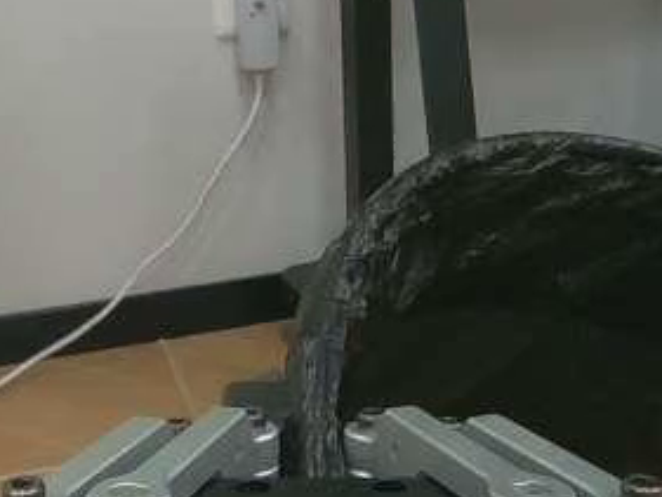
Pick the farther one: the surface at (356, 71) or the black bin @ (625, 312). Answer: the surface at (356, 71)
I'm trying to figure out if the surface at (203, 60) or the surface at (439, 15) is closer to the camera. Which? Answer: the surface at (439, 15)
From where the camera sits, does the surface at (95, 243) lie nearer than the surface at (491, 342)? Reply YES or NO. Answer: NO
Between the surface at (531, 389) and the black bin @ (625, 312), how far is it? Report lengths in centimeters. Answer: 3.9 cm
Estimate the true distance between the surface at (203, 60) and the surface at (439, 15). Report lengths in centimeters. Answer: 32.4 cm
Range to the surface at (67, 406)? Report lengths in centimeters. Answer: 95.0 cm
